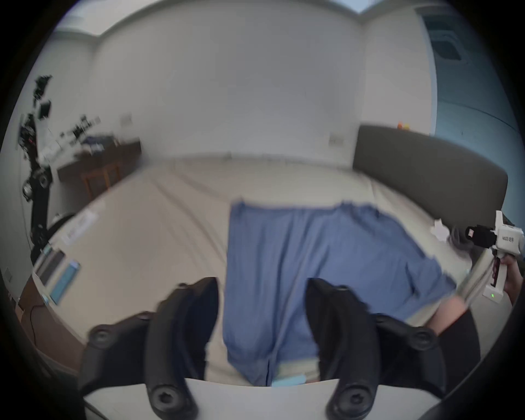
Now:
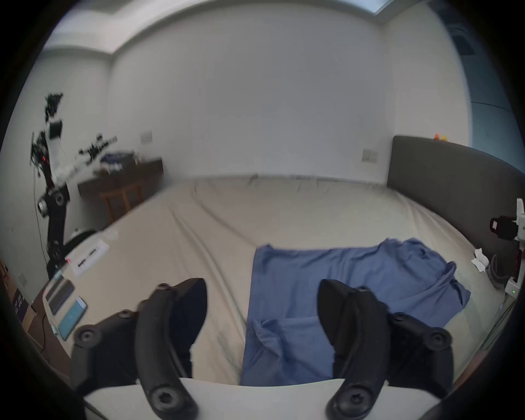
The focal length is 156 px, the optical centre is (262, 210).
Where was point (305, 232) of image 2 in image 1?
[273, 195]
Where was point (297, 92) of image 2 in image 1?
[272, 80]
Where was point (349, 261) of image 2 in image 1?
[309, 216]
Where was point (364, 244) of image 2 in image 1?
[325, 205]
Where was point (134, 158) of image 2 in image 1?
[114, 140]
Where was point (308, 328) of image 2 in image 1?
[276, 257]
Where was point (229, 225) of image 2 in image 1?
[208, 191]
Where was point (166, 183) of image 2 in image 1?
[144, 163]
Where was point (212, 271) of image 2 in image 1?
[196, 222]
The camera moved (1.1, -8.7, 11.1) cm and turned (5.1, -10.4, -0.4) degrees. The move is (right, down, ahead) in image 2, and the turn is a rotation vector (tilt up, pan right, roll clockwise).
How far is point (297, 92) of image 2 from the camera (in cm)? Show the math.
Same point in image 1: (272, 80)
Lens distortion: too large to triangulate
Depth by eye ≈ 100.5 cm
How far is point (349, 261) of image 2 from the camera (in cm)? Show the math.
Same point in image 1: (309, 216)
Lens distortion: too large to triangulate
Depth by eye ≈ 41.1 cm
